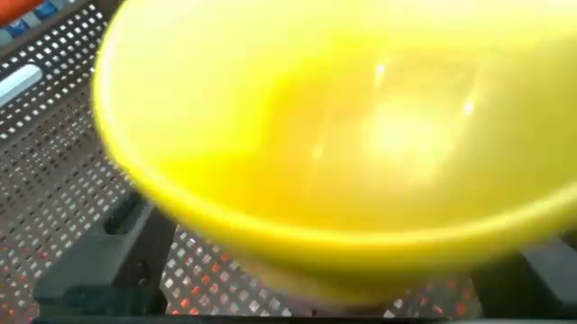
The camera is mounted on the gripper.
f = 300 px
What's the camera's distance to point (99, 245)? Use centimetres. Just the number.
7.5

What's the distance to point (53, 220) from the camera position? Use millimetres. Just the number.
295

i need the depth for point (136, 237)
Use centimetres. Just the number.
7.7

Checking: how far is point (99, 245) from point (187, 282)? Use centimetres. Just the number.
20.0

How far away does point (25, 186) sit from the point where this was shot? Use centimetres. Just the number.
32.0

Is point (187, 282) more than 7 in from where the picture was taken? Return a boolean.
true

